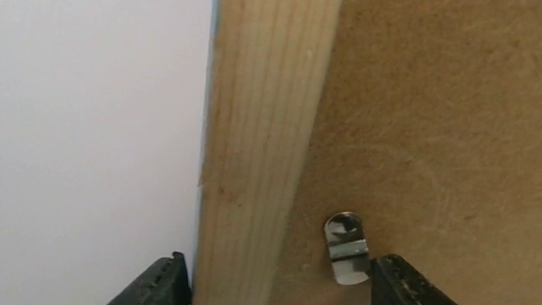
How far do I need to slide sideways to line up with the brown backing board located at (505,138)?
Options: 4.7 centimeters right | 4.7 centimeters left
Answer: 4.7 centimeters right
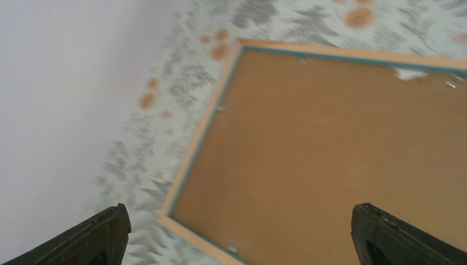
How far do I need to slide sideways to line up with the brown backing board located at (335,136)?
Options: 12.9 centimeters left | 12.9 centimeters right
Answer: 12.9 centimeters right
